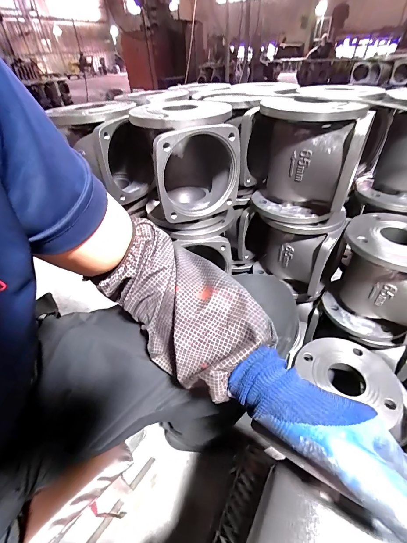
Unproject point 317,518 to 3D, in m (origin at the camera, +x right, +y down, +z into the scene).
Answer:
(0.086, 0.186, 0.202)

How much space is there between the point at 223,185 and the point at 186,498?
2.026ft

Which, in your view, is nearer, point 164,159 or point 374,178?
point 164,159

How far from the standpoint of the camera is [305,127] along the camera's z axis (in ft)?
1.450

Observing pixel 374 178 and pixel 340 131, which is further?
pixel 374 178

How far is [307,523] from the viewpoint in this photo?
20.4 centimetres

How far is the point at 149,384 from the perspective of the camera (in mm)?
309

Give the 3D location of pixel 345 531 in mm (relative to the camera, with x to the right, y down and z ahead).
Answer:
(103, 189, 194)

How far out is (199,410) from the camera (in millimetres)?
354

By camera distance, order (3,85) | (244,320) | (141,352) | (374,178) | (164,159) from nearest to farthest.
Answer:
(3,85), (244,320), (141,352), (164,159), (374,178)

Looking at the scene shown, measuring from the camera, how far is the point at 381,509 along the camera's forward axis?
156mm

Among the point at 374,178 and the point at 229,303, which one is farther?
the point at 374,178

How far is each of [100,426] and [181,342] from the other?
0.495 feet

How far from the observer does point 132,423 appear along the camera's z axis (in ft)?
1.053

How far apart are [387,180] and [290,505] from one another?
1.984 ft

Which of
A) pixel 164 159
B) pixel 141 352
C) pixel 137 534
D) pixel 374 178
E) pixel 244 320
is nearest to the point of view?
pixel 244 320

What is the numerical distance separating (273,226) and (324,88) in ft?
1.156

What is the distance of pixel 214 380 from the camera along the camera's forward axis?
0.224 m

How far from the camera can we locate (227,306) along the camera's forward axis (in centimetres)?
25.5

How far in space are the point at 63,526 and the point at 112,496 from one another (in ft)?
0.816

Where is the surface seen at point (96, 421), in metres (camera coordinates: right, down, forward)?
(-0.121, 0.169, 0.302)

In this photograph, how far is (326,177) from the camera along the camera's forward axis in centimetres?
46.6

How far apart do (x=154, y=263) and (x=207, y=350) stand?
10.3 centimetres
